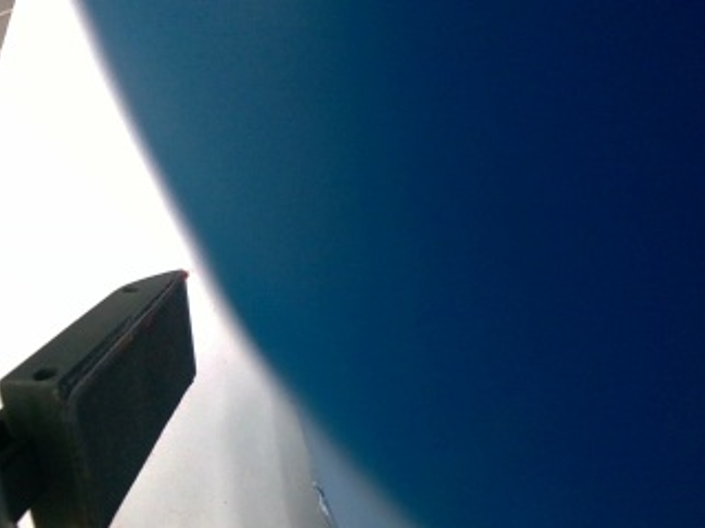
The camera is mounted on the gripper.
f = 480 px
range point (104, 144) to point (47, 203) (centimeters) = 3.9
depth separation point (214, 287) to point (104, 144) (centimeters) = 4.4
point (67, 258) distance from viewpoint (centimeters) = 19.2
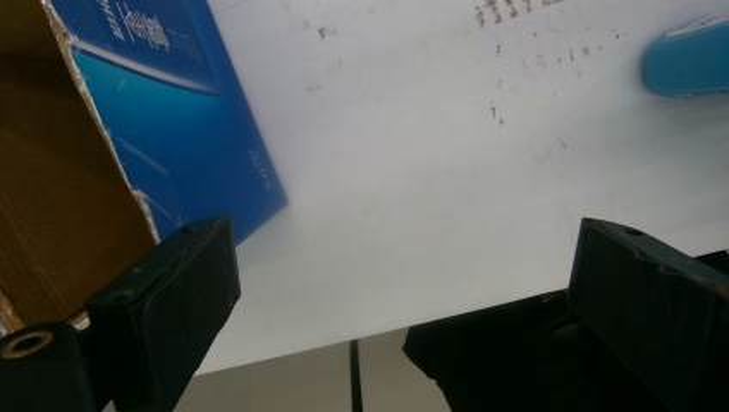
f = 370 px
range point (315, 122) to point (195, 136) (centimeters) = 11.1
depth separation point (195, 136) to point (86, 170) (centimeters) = 3.5
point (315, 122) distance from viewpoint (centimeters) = 30.0
